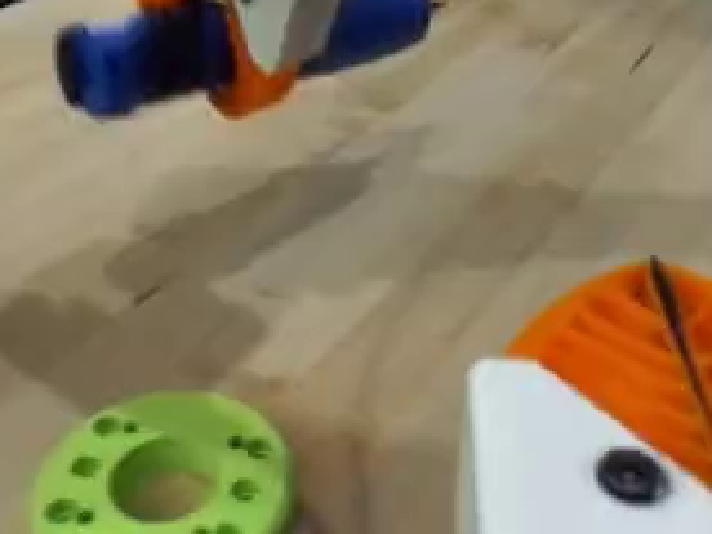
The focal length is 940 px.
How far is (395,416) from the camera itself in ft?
1.259

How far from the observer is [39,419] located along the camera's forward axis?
38.5 centimetres

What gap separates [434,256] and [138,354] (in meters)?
0.151

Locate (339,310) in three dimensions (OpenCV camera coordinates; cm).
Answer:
(-0.7, 2.0, 43.7)

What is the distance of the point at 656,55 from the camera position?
66.5 centimetres

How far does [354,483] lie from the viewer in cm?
35.8

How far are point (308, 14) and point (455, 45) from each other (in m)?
0.336

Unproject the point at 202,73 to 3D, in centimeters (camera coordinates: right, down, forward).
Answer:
(-6.1, -7.8, 38.4)

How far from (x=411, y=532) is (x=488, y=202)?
0.222 metres

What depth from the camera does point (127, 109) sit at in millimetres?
365

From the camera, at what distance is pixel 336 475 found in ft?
1.185

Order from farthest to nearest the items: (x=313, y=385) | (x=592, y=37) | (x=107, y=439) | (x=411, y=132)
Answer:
(x=592, y=37)
(x=411, y=132)
(x=313, y=385)
(x=107, y=439)

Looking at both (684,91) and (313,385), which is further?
(684,91)

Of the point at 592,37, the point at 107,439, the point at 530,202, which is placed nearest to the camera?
the point at 107,439

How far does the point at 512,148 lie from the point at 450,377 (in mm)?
202

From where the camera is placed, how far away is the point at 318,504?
13.79 inches

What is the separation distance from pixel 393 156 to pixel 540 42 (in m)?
0.199

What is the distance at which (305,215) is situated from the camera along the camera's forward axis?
498mm

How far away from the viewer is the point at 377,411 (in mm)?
387

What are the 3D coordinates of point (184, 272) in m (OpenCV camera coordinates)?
(-0.082, 0.002, 0.460)

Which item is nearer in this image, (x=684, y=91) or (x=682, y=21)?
(x=684, y=91)

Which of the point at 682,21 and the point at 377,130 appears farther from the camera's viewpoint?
the point at 682,21

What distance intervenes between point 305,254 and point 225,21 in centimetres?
13.1
